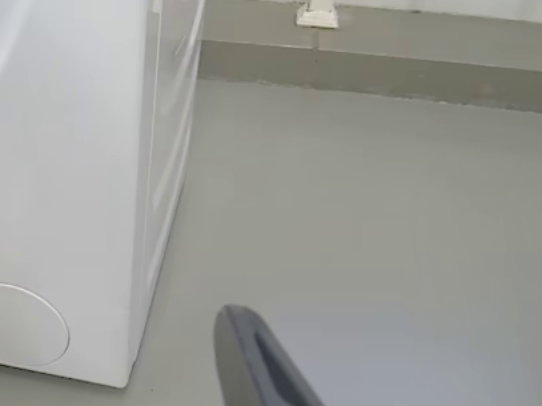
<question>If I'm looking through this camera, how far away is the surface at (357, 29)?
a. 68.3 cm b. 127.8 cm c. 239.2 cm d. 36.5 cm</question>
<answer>b</answer>
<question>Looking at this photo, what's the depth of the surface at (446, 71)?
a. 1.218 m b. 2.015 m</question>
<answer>a</answer>
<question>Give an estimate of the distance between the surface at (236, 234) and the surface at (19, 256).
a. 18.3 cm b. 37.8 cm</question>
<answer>b</answer>
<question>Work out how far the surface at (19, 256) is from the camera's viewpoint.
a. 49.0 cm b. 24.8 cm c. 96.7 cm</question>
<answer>a</answer>
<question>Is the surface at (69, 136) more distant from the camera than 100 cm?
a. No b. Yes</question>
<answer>a</answer>
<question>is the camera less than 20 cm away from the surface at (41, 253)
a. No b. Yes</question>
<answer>a</answer>
